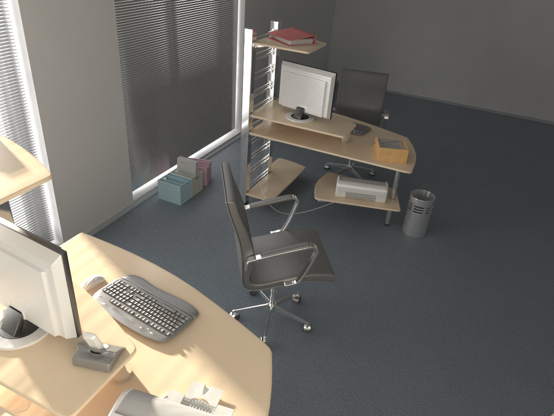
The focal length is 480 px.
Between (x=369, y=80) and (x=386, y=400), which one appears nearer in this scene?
(x=386, y=400)

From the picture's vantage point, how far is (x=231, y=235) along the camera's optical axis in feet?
13.2

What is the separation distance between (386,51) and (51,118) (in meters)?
5.91

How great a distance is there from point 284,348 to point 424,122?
4.83 m

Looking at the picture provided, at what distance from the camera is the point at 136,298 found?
7.20ft

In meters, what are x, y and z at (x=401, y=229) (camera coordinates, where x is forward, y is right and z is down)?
(4.31, 1.12, 0.19)

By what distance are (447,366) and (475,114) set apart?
536 cm

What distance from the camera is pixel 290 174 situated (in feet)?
15.7

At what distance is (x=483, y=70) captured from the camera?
286 inches

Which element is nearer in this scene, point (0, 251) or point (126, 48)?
point (0, 251)

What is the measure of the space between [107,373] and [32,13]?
7.59 feet

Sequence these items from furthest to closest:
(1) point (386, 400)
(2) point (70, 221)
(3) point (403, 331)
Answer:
(2) point (70, 221) > (3) point (403, 331) > (1) point (386, 400)

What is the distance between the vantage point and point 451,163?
222 inches

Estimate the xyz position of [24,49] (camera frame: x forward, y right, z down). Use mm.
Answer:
(2939, -1546, -969)

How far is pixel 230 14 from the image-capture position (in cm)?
508

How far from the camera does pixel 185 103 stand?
4.76 m

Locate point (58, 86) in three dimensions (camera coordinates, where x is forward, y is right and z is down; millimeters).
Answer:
(3220, -1465, -811)

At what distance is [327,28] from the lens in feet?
25.3

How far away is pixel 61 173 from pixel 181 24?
5.95 feet

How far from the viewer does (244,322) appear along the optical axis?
3166mm

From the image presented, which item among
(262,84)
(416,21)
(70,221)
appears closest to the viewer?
(70,221)

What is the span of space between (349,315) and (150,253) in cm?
160

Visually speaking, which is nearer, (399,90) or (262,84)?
(262,84)
